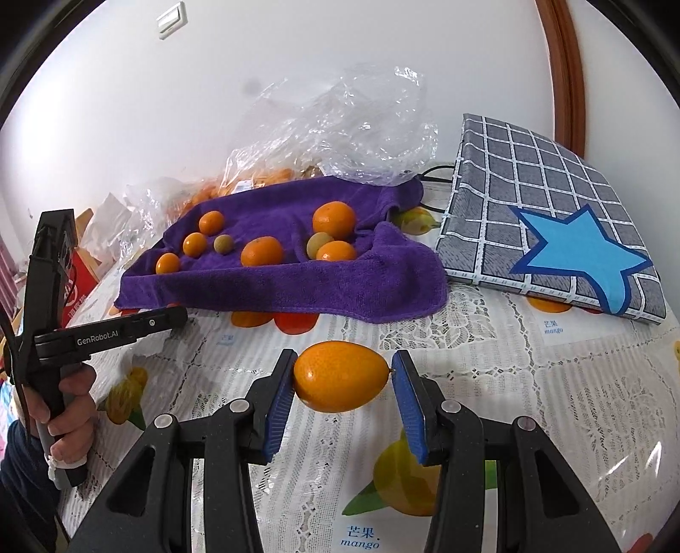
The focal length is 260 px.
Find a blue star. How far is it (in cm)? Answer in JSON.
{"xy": [563, 254], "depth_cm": 16.0}
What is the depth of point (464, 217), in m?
0.23
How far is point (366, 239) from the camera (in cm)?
23.9
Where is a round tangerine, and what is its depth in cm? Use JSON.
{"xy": [194, 244], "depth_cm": 29.3}
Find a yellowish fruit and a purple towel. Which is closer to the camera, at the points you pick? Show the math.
Yellowish fruit: at (336, 377), depth ≈ 9.6 cm
Purple towel: at (395, 279), depth ≈ 16.7 cm
Compare the depths: 9.6 < 16.7
Closer: yellowish fruit
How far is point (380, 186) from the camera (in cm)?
28.5
